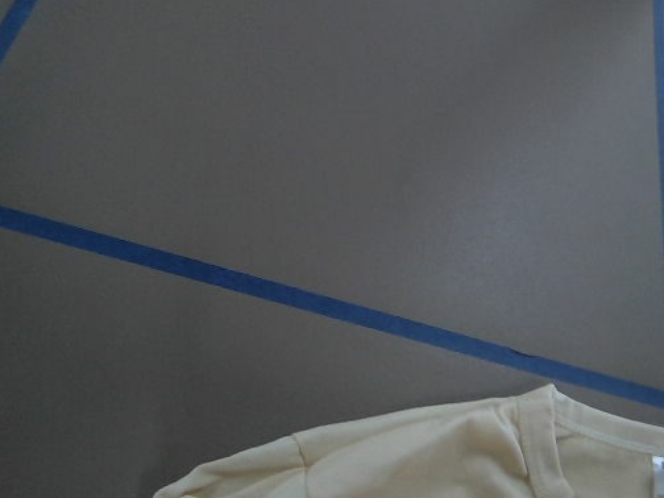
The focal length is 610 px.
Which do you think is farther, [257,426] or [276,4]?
[276,4]

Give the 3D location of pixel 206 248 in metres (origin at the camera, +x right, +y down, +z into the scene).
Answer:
(-0.062, 0.000, 0.306)

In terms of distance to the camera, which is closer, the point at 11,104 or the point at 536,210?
the point at 11,104

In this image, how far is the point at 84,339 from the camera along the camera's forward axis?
0.906 ft

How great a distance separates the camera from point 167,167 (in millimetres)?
319

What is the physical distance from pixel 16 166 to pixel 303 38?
176 millimetres

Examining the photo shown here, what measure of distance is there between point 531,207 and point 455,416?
0.14m

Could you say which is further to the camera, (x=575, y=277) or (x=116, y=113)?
(x=575, y=277)

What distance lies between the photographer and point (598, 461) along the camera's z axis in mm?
302

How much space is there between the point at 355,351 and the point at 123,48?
0.683ft

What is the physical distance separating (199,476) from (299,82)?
0.727ft

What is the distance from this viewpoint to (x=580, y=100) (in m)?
0.41

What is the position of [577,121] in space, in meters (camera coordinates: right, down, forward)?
(0.160, -0.083, 0.398)

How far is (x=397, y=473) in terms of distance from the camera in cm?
28.0

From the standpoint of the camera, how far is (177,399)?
274 mm

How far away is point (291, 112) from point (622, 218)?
0.694ft

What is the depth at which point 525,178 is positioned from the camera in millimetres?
369

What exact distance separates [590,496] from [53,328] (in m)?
0.27

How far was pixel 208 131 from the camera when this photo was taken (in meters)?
0.33

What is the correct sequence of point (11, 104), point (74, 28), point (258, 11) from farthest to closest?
point (258, 11) → point (74, 28) → point (11, 104)

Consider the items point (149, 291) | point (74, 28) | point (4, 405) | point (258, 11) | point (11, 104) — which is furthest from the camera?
point (258, 11)

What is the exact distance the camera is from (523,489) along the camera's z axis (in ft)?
0.95

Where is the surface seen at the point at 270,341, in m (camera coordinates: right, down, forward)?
(-0.029, 0.045, 0.294)
